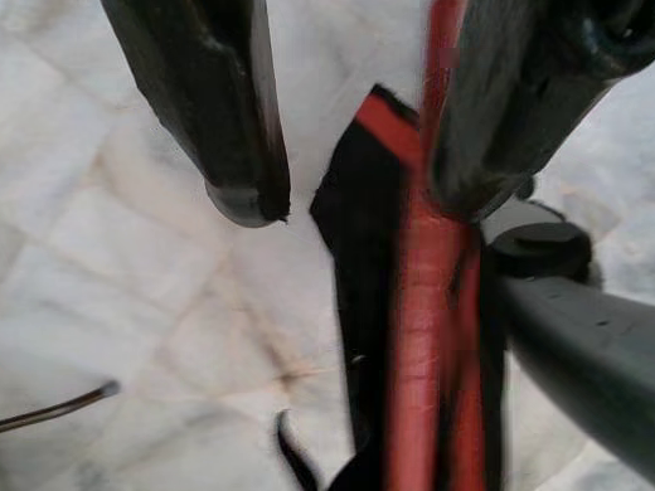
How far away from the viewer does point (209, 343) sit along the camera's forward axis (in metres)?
0.868

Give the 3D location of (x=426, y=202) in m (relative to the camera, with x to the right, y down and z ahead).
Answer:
(0.021, -0.009, 0.110)

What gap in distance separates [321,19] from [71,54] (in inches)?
14.32

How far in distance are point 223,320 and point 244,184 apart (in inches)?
31.54

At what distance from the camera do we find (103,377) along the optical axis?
2.958ft

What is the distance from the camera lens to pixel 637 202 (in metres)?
0.732

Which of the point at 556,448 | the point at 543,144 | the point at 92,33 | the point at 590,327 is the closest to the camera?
the point at 543,144

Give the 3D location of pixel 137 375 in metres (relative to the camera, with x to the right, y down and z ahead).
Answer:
(-0.345, 0.237, 0.897)

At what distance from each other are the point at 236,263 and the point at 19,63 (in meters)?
0.431

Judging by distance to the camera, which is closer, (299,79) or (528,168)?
(528,168)

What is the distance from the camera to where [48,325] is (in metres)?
0.877

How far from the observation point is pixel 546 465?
3.002 feet

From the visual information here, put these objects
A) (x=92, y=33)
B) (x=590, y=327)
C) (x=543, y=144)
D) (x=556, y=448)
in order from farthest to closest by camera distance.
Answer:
(x=556, y=448), (x=92, y=33), (x=590, y=327), (x=543, y=144)

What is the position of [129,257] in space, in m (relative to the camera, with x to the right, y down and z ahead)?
(-0.329, 0.020, 0.824)

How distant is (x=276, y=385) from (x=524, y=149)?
2.878 ft

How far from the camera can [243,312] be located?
33.23 inches

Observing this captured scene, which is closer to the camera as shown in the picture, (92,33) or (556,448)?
(92,33)

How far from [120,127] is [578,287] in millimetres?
668

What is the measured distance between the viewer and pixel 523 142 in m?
0.068

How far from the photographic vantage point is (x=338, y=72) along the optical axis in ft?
2.320

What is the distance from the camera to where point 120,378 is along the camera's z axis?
901 mm

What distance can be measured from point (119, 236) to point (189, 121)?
2.674ft

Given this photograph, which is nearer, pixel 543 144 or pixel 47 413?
pixel 543 144
